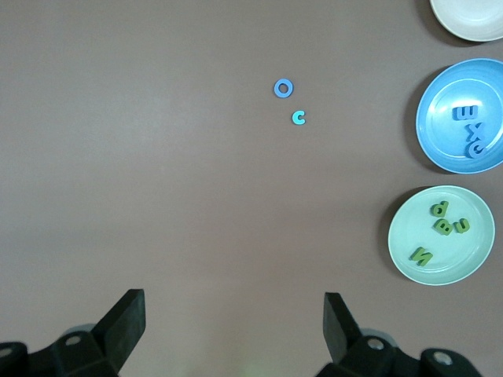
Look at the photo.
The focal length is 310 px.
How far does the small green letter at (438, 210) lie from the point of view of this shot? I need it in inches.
About 22.8 in
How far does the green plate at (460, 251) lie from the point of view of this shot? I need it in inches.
About 23.4 in
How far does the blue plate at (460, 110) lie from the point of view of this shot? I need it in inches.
About 21.4 in
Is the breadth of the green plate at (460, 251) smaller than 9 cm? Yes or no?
No
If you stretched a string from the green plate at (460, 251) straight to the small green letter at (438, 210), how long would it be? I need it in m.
About 0.100 m
